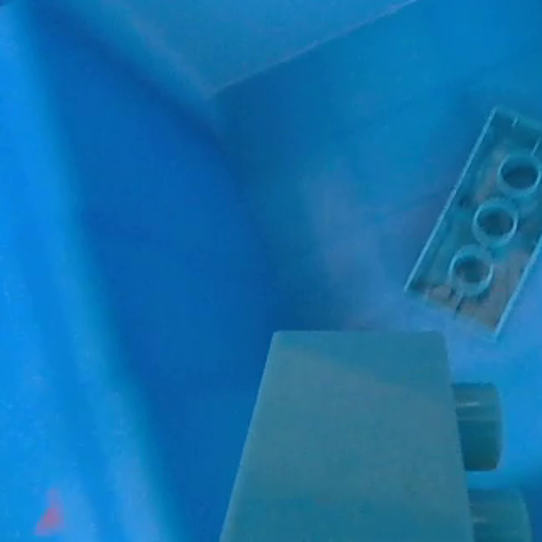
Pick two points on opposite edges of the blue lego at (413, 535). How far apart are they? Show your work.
True span ≈ 2.7 cm
Opposite edges: (223, 535), (529, 535)
Apparent span = 529 − 223 = 306 px
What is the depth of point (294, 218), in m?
0.232
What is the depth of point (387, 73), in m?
0.229
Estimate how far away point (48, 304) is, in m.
0.126
